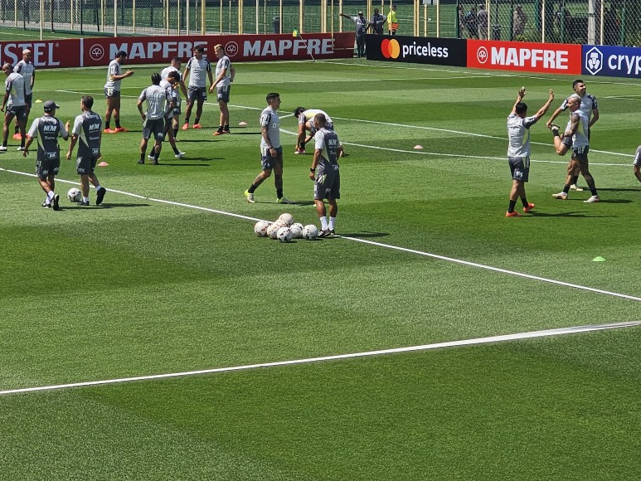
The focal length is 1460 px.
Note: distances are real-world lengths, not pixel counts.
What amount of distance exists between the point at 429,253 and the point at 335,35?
41.4 metres

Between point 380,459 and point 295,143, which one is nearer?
point 380,459

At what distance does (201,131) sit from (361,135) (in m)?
4.10

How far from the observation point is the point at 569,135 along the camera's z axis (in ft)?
85.3

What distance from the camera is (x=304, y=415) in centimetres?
1351

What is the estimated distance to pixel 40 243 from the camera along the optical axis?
21778mm

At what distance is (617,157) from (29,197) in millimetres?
13101

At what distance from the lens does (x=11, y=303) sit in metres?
17.8

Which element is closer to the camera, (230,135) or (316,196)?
(316,196)

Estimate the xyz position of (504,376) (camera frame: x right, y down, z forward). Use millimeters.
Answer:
(1857, 1376, 14863)

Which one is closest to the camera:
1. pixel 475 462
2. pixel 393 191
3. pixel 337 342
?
pixel 475 462

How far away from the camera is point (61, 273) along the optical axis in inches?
773

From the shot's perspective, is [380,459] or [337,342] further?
[337,342]

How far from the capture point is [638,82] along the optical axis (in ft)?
166

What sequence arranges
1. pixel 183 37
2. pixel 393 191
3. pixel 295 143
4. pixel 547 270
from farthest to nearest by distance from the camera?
pixel 183 37 → pixel 295 143 → pixel 393 191 → pixel 547 270

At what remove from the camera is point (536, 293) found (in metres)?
18.8

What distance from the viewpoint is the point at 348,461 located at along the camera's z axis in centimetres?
1218

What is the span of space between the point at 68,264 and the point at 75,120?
15.7 ft

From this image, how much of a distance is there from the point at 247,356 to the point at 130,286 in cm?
379

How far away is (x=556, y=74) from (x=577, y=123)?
28420 mm

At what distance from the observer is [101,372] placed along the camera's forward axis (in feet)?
48.6

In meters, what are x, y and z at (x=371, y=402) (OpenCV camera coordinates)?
(0.48, 1.53, 13.90)

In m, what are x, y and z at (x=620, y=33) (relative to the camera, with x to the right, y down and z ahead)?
(11.70, -8.07, 57.29)
